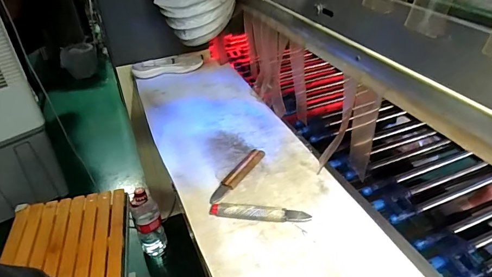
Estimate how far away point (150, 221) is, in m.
1.367
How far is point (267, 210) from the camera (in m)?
0.602
